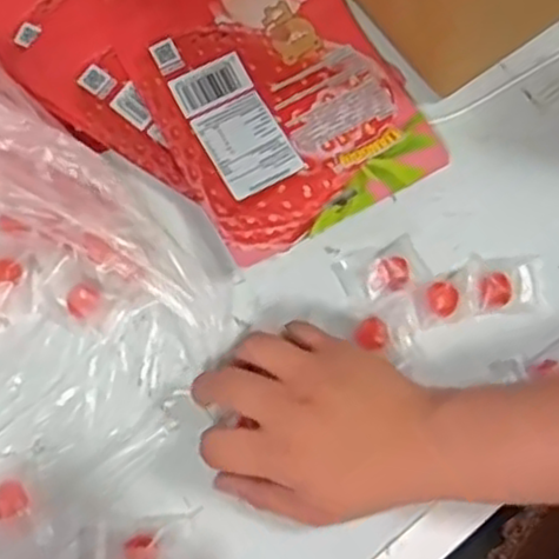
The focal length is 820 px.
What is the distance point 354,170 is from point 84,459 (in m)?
0.24

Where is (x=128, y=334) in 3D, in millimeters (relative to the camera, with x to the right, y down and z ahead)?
(-93, 34, 513)

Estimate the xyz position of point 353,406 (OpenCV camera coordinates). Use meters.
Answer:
(0.040, 0.067, 0.443)

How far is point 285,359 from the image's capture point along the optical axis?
458 mm

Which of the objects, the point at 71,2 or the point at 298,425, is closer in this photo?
the point at 298,425

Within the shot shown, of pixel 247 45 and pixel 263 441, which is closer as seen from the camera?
pixel 263 441

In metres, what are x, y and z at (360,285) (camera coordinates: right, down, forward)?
(0.051, 0.003, 0.519)

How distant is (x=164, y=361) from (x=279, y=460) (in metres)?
0.11

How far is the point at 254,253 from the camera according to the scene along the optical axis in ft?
1.64

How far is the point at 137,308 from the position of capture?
1.688 ft

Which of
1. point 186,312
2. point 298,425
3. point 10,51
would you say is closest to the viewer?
point 298,425

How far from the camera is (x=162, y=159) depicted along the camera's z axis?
1.734 feet

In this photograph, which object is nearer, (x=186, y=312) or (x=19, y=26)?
(x=186, y=312)

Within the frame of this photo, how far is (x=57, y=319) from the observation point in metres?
0.52

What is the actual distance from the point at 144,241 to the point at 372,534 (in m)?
0.21

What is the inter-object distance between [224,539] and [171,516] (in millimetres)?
33

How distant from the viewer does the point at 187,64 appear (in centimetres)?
53.9

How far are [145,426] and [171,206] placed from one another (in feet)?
0.45

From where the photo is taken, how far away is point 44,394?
0.51m

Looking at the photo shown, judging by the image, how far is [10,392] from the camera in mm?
507

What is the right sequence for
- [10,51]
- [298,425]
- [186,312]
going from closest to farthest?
[298,425], [186,312], [10,51]

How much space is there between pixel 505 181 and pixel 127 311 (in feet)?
0.84

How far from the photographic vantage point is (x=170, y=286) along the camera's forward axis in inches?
19.51
